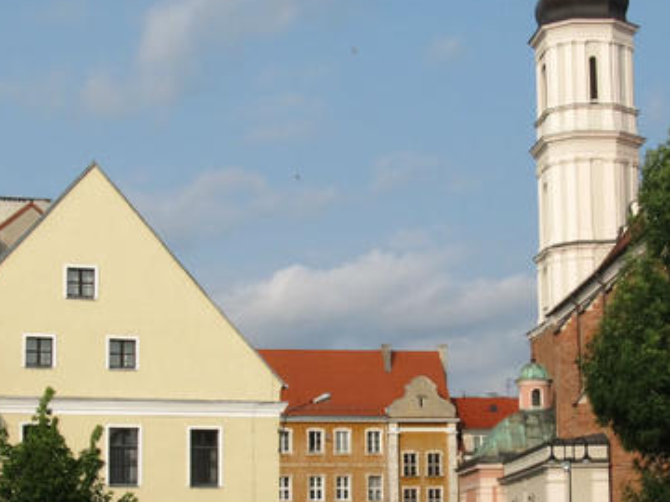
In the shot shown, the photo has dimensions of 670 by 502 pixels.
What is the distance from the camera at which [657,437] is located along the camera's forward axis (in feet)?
102

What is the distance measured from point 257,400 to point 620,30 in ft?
101

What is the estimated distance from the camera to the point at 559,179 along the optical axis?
62.0 metres

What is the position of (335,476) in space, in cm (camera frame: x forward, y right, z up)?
(7721, 4, -1185)

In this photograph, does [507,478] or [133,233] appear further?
[507,478]

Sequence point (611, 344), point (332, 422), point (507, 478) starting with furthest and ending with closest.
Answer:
point (332, 422) → point (507, 478) → point (611, 344)

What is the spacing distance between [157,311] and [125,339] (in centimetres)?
106

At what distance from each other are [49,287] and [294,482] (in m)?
42.6

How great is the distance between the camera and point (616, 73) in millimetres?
61157

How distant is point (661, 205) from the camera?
32276mm

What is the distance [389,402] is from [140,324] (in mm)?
43734

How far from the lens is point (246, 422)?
3664 cm

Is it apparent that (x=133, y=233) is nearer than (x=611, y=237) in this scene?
Yes

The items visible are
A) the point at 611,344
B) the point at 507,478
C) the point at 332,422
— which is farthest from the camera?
the point at 332,422

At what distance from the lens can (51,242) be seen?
3640 centimetres

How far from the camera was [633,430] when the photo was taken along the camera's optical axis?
3121 centimetres

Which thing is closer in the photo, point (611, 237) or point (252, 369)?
point (252, 369)

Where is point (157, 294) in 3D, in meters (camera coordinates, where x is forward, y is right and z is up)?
(36.81, -4.37, -1.09)

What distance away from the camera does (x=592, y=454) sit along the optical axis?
4947 centimetres

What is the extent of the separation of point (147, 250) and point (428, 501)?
43333 millimetres

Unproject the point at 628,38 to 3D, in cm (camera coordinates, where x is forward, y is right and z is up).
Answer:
(6145, 1206, 872)

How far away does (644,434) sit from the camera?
31.1 m

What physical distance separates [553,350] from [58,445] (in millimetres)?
36780
